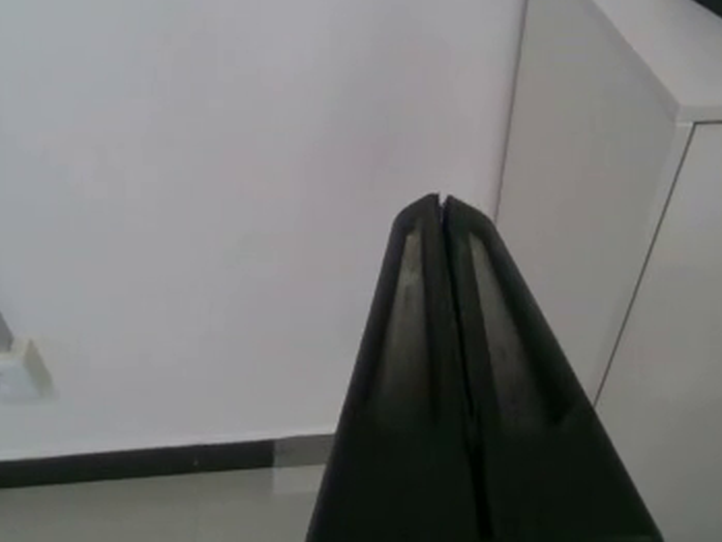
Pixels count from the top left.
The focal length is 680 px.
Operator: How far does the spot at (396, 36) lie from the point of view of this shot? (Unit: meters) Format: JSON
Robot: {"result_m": 0.527}
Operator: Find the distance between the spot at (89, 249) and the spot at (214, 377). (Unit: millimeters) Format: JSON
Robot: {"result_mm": 220}
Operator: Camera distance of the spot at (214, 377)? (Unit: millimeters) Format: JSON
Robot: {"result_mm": 784}
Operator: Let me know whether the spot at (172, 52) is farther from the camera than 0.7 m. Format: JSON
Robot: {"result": false}
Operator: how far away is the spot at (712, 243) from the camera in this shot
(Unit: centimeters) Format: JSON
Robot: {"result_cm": 33.8}
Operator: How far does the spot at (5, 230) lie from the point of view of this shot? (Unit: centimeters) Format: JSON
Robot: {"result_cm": 61.8}
